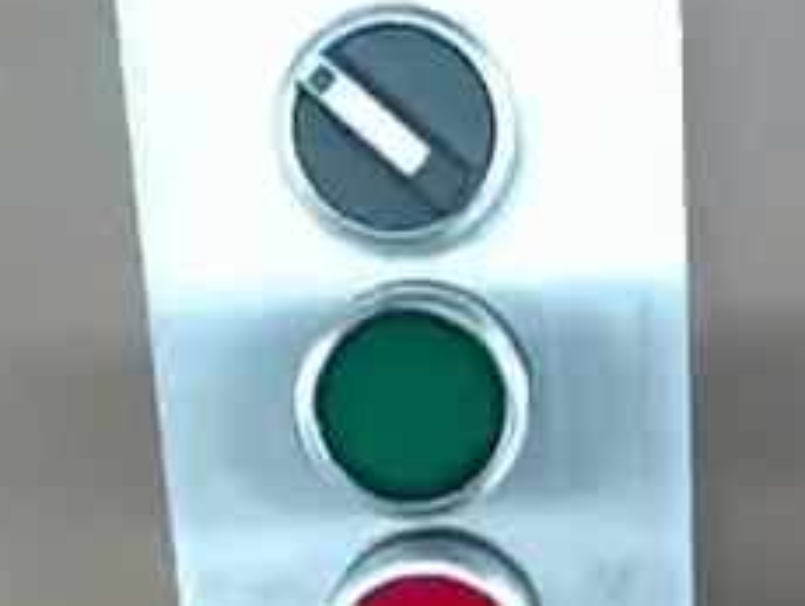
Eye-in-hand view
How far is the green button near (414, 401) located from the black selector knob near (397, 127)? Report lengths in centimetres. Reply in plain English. Measured in 3D, the distance from the green button near (414, 401) to the black selector knob near (397, 127) is 3.3 cm.
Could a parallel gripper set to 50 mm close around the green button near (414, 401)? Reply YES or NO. YES
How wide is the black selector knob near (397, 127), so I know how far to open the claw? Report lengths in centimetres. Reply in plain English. The real width of the black selector knob near (397, 127) is roughly 2.4 cm.
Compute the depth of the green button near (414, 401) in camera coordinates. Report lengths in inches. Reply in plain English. Relative to the camera, the green button near (414, 401) sits at a depth of 6.6 in.
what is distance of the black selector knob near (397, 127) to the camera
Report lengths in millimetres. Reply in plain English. The depth of the black selector knob near (397, 127) is 159 mm.
